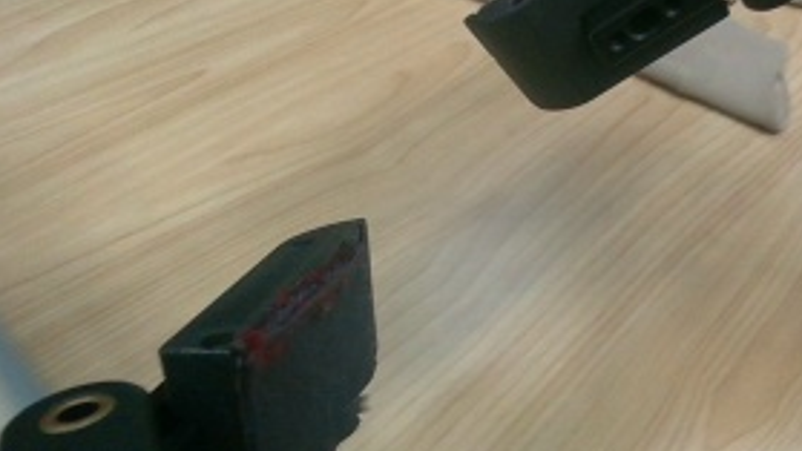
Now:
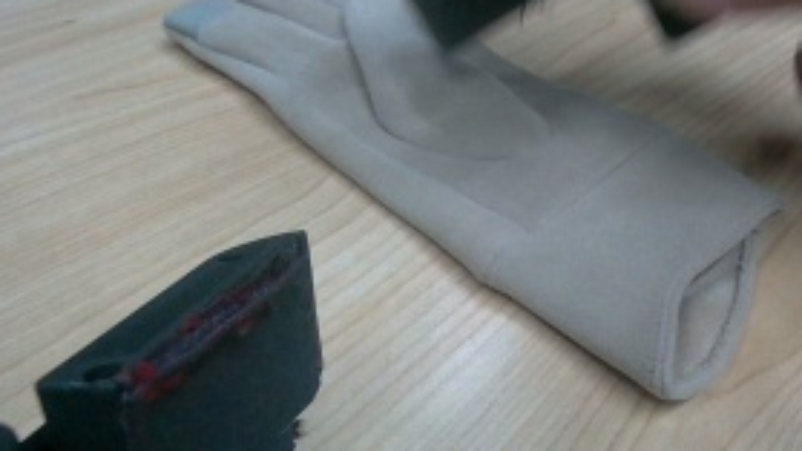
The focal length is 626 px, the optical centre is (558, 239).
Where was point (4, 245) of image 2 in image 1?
hidden
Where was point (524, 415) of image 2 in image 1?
out of view
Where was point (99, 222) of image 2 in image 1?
hidden
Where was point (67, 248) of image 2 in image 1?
hidden
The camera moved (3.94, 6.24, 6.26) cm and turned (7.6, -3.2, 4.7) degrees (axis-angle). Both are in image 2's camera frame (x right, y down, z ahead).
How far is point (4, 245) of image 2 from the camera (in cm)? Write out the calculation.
Same point in image 1: hidden, so can't triangulate
Depth ≈ 16.6 cm
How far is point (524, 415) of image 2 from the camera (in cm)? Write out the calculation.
Same point in image 1: out of view, so can't triangulate
Depth ≈ 14.2 cm
